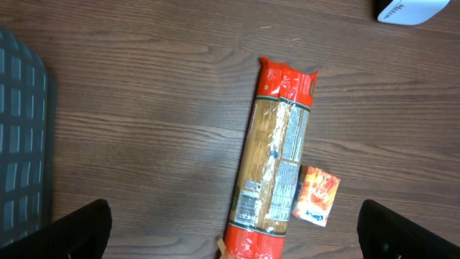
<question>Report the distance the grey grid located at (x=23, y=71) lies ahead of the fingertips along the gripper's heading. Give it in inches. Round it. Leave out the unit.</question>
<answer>7</answer>
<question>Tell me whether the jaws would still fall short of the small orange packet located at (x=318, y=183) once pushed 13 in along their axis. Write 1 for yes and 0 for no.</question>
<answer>0</answer>
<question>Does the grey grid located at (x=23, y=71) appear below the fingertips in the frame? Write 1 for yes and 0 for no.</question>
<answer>0</answer>
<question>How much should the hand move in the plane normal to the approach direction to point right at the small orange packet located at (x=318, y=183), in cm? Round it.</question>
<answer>12 to the right, 14 down</answer>
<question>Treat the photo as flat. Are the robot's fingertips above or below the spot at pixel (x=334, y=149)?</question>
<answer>below</answer>
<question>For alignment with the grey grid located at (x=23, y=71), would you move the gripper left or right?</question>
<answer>left</answer>
